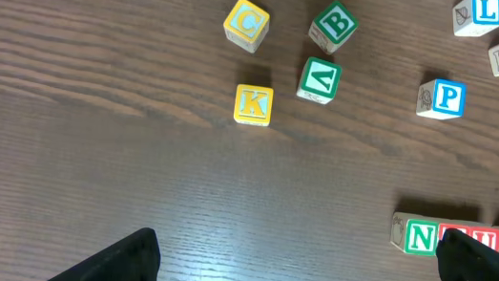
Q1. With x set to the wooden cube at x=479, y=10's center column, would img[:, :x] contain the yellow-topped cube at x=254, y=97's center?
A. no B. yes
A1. B

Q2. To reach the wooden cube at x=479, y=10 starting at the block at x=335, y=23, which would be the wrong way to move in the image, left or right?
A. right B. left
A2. B

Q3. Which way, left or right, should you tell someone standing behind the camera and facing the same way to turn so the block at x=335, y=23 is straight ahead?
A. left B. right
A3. B

